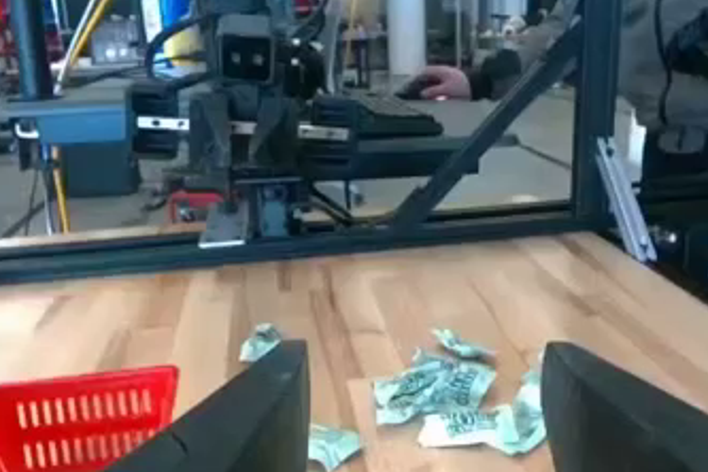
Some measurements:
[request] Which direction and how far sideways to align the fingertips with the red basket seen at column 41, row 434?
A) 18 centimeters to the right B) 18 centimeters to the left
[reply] B
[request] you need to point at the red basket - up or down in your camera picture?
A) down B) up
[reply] A
